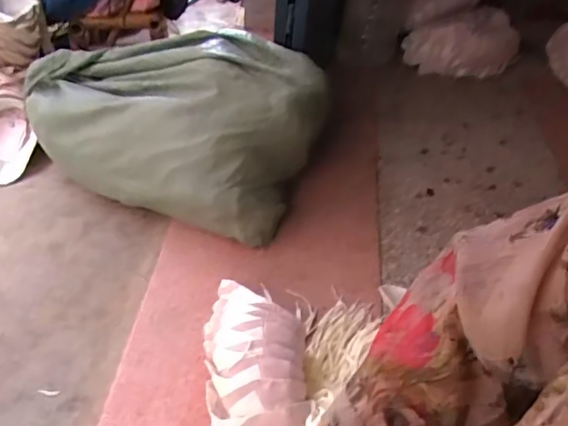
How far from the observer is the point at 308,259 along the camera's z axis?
1.244m

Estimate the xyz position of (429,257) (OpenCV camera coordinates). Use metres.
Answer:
(0.333, 0.103, 1.228)

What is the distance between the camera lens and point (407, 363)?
0.329 m

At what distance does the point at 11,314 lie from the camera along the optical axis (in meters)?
1.105

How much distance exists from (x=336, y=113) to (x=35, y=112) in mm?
753

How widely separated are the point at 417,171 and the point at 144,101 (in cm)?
77.5

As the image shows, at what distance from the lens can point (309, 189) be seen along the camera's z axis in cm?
135.5

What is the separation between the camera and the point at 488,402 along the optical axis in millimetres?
323

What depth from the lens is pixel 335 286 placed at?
3.918ft

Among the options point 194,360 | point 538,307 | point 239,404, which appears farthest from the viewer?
point 194,360

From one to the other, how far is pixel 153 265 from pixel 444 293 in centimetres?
97.8

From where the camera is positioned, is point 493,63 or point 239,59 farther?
point 493,63

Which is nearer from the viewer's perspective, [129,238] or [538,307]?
[538,307]

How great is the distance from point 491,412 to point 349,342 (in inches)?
29.68

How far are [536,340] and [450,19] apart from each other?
6.978 ft

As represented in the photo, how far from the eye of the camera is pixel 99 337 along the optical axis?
1066 millimetres

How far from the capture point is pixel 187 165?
3.709ft

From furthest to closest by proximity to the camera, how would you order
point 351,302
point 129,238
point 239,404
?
point 129,238 → point 351,302 → point 239,404

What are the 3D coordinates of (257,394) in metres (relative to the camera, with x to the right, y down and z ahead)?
(-0.042, 0.282, 0.829)

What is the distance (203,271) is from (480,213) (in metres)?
0.715

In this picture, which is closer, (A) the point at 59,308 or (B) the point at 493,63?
(A) the point at 59,308

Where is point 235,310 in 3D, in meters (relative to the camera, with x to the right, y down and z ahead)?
(-0.085, 0.173, 0.939)

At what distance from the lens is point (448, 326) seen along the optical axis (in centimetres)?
32.5
